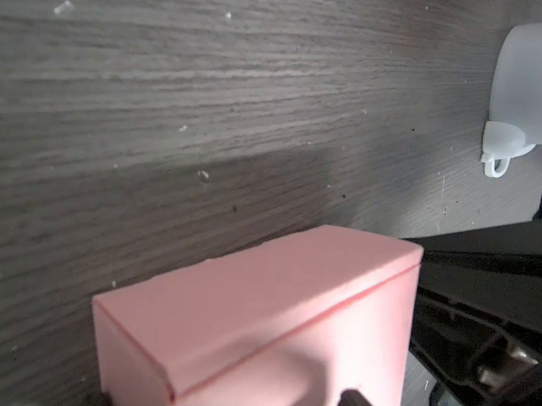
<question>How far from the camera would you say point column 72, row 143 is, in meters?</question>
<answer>0.08 meters.</answer>
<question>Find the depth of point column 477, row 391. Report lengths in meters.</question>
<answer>0.15 meters.</answer>
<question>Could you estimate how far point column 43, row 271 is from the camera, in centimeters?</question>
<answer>8 centimeters.</answer>
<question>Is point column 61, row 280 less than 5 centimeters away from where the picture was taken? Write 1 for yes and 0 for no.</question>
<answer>0</answer>
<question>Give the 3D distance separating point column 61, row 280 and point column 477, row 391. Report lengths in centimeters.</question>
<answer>16 centimeters.</answer>
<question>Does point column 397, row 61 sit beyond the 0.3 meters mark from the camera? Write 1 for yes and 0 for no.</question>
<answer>0</answer>
